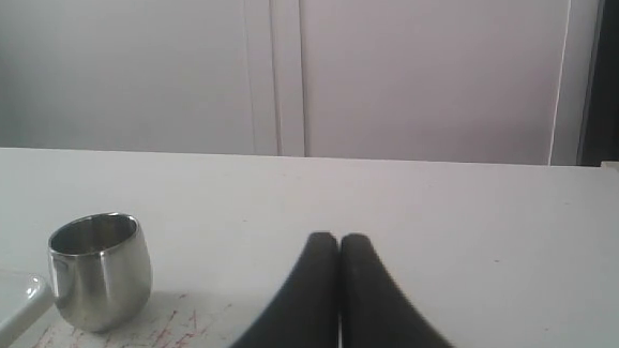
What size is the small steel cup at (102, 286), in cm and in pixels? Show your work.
Real size ≈ 9.7 cm
Edge pixels: (92, 216), (109, 329)
Apparent size = sqrt((109 - 92)^2 + (329 - 216)^2) = 114 px
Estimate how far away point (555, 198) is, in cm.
68.2
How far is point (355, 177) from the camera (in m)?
0.744
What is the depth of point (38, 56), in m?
1.251
